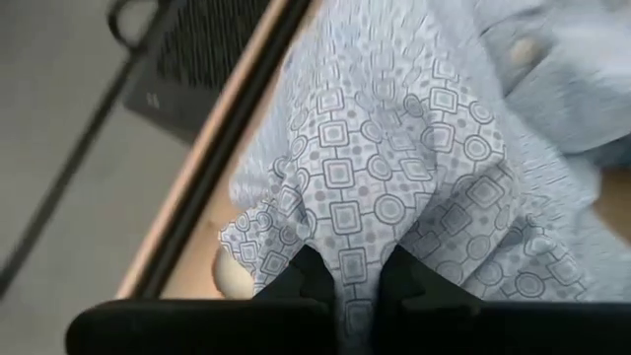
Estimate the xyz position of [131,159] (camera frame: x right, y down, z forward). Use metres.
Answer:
(-0.695, -0.082, 1.183)

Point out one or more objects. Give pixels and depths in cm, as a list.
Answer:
- light blue patterned cloth [394,178]: 8.8 cm

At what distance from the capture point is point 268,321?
0.114ft

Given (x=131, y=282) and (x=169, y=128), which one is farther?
(x=169, y=128)

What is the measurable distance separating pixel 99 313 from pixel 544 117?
23.0 centimetres

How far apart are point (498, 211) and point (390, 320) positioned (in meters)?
0.068

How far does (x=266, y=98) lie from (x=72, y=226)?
1.213 meters

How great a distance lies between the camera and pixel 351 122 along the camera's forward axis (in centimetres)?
9.6

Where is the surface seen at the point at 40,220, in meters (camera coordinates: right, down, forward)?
(-1.041, 0.147, 1.186)

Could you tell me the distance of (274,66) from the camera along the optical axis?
0.332 meters

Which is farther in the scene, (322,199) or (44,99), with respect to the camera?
(44,99)

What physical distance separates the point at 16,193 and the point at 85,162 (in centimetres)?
30.8

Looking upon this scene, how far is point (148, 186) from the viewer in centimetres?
114.6

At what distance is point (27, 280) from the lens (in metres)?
1.140

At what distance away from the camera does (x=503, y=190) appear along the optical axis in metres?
0.108

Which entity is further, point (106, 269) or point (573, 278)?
point (106, 269)

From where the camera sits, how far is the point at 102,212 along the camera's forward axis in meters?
1.153

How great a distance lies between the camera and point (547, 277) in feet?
0.455
